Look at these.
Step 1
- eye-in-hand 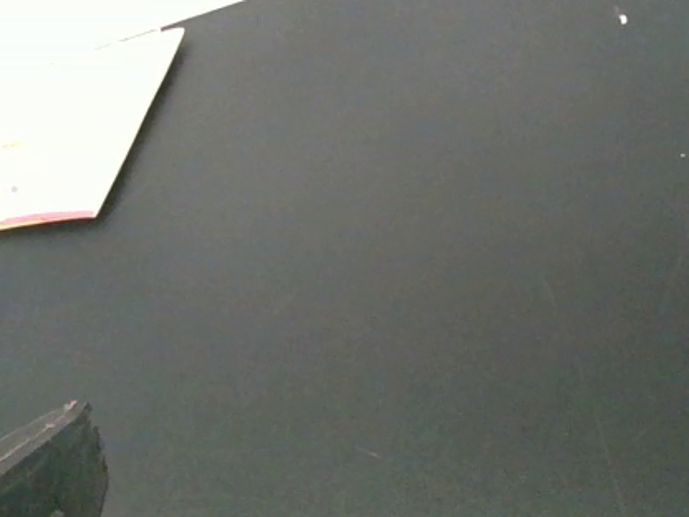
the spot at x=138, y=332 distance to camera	0.41 m
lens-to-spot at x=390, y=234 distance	0.36 m
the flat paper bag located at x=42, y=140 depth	0.60 m
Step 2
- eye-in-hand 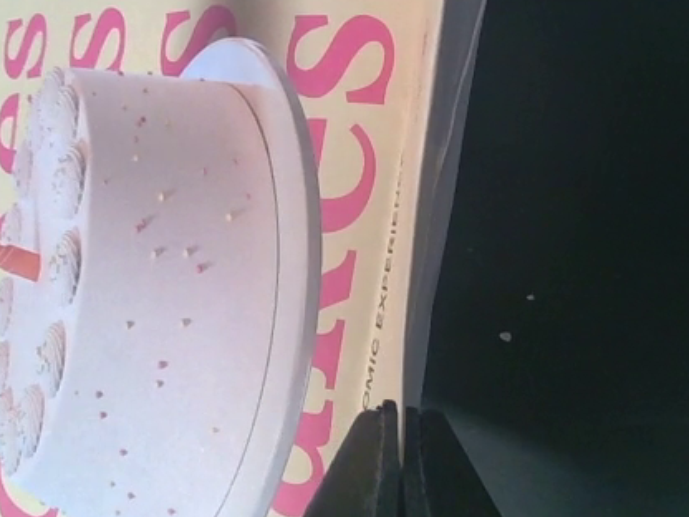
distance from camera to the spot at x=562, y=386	0.22 m
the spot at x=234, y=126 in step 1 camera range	0.49 m
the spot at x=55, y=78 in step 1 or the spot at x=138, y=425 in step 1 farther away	the spot at x=55, y=78 in step 1
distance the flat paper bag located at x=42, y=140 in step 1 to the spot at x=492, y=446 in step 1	0.50 m
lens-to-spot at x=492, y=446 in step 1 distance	0.28 m
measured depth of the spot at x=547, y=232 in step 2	0.23 m
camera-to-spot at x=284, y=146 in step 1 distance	0.45 m
